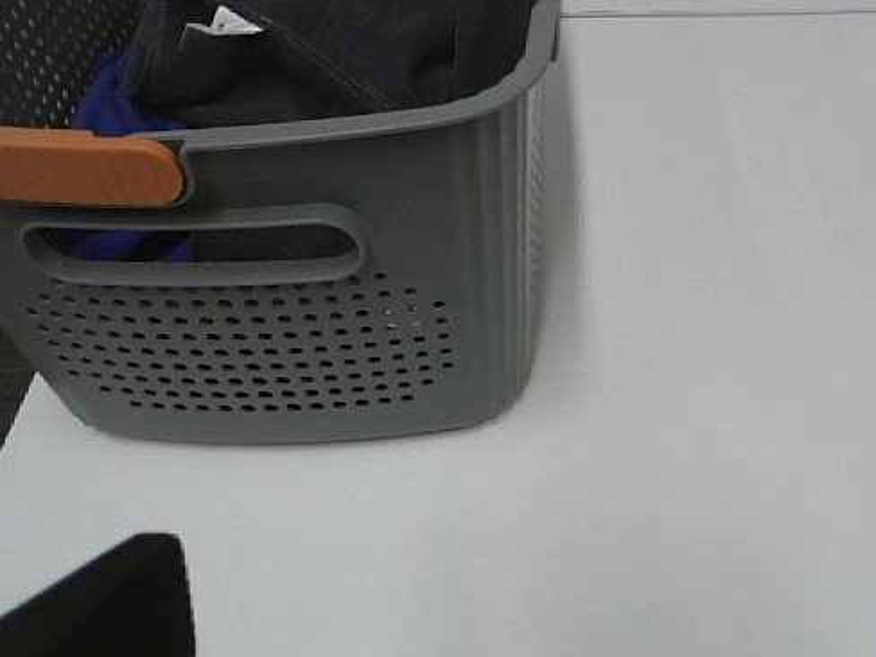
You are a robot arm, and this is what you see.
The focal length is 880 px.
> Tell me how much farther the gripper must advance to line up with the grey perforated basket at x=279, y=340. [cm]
roughly 24.6cm
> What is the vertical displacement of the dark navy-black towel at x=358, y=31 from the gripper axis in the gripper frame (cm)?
6.9cm up
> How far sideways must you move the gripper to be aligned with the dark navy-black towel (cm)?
8.7cm to the left
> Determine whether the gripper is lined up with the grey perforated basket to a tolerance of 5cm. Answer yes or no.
no
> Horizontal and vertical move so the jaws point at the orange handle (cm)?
14.7cm to the left, 3.1cm up
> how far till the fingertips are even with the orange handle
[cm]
roughly 18.9cm
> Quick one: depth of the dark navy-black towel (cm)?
roughly 44.8cm
